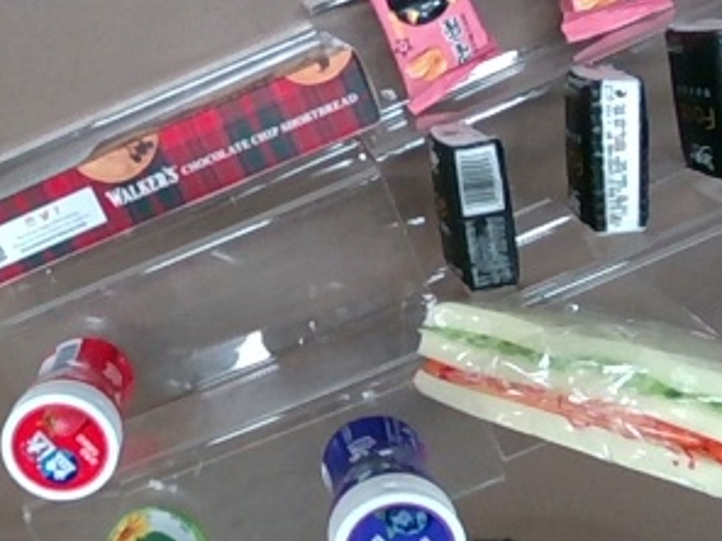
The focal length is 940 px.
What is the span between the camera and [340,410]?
466mm

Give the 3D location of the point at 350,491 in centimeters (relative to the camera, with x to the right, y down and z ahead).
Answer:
(-0.5, 9.1, 39.6)

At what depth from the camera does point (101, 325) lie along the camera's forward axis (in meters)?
0.570

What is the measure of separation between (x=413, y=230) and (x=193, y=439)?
202mm

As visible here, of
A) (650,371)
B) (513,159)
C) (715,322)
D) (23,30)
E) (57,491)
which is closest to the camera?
(650,371)

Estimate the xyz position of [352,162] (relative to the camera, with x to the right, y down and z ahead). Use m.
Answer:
(-0.006, -0.065, 0.558)

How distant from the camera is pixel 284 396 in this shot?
0.487 m

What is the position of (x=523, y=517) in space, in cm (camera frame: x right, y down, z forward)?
(10.8, 16.7, 65.6)

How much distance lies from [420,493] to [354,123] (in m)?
0.183

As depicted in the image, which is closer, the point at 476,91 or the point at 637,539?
the point at 476,91

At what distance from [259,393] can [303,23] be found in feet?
0.723

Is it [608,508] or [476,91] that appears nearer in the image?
[476,91]

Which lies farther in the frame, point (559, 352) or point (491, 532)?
point (491, 532)

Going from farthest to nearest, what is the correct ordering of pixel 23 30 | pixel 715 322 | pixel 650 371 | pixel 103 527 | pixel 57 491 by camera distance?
pixel 715 322
pixel 23 30
pixel 103 527
pixel 57 491
pixel 650 371

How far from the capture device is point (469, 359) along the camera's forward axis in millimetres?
431

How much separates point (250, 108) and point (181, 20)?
12.7 cm

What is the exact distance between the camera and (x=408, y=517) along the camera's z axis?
0.385 metres

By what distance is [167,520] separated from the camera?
0.452 m

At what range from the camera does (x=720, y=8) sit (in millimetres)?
552

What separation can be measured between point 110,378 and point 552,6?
0.336 meters

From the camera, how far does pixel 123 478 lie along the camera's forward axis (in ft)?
1.510

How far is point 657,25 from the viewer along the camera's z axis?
51.2cm

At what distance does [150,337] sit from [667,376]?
31.4 cm
